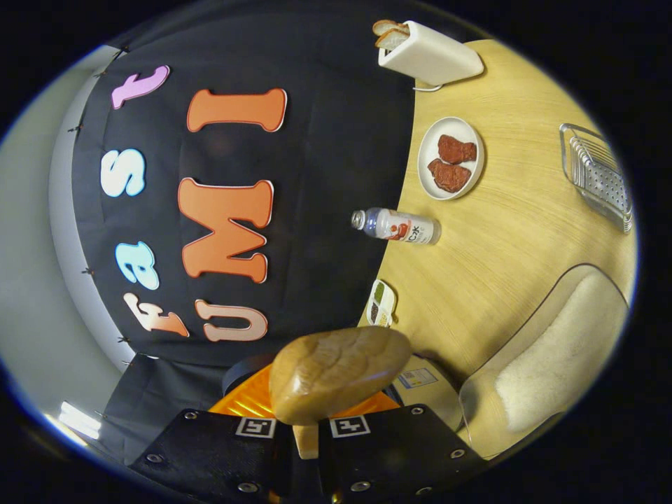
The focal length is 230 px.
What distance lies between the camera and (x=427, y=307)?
0.460 meters

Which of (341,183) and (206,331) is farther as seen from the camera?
(206,331)

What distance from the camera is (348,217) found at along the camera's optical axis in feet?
2.188

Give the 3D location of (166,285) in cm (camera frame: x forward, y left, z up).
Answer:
(65.4, 62.6, -14.2)

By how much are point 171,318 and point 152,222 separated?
1.464ft

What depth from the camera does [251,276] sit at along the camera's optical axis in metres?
0.704

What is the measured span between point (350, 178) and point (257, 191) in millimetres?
263

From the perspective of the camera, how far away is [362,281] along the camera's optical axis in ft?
2.600

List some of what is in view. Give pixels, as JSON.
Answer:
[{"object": "spoon", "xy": [337, 371]}]

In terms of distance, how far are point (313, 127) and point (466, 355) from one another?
0.679 meters

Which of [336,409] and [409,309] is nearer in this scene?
[336,409]

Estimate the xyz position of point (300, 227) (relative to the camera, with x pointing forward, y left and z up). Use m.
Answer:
(0.656, 0.103, 0.084)

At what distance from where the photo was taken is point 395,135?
0.558 metres

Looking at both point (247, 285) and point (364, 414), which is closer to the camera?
point (364, 414)

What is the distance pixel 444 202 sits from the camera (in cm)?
43.1

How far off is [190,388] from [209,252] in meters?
0.771

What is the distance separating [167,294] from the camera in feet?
2.199

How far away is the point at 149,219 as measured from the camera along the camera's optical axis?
54.1 cm
